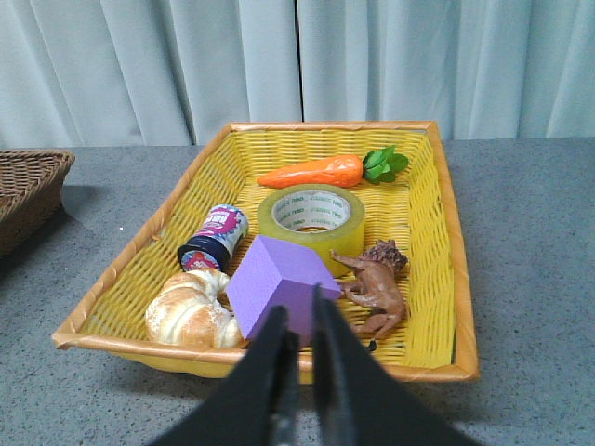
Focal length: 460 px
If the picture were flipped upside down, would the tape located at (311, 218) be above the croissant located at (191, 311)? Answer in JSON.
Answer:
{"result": "no"}
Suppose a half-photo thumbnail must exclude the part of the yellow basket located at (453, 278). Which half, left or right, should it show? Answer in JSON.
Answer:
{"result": "left"}
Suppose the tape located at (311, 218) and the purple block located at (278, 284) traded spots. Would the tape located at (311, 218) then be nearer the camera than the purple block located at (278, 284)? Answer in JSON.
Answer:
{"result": "yes"}
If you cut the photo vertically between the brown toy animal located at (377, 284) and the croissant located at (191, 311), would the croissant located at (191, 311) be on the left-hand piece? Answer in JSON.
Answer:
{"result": "yes"}
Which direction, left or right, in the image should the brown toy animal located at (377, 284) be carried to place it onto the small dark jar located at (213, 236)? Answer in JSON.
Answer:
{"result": "left"}
